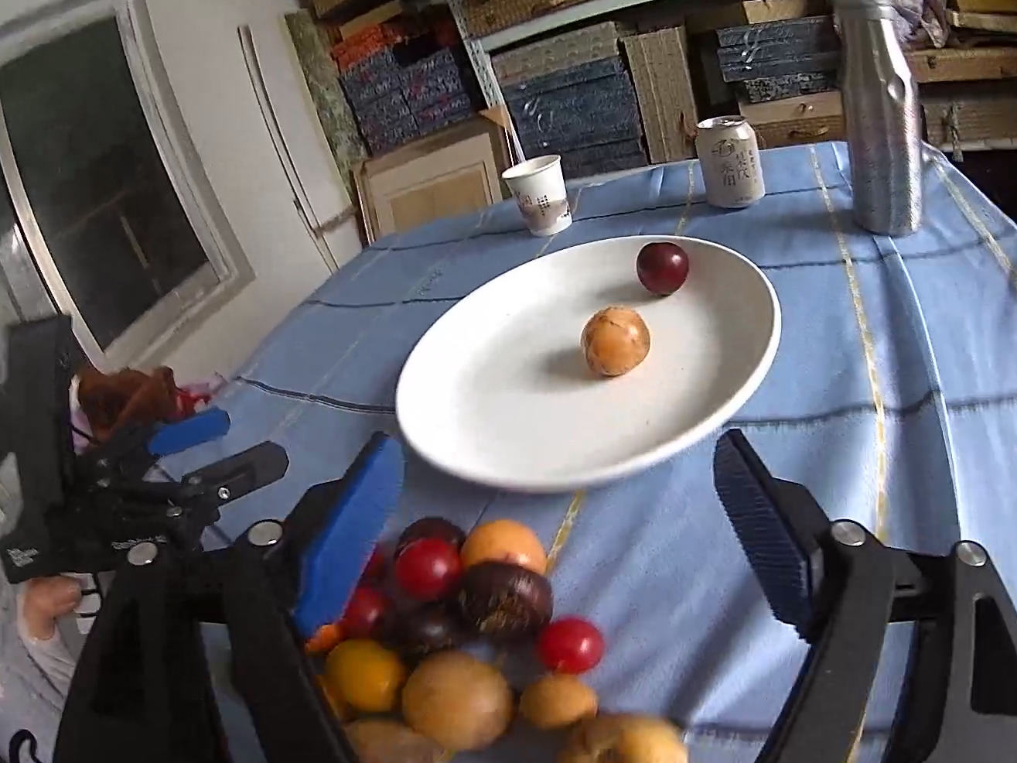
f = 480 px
If a portrait-mode effect kept the foreground crisp and blurred the background, which of the paper cup or the dark red fruit at 662,268 would end up sharper? Format: JSON
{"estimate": "the dark red fruit"}
Towing the paper cup and the dark red fruit at 662,268 away from the lens together, is the dark red fruit at 662,268 the trailing one? Format: JSON
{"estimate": "yes"}
In the image, which direction should the metal bottle at 881,109 be nudged to increase its distance from the yellow-brown fruit at 614,353, right or left? Format: JSON
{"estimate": "right"}
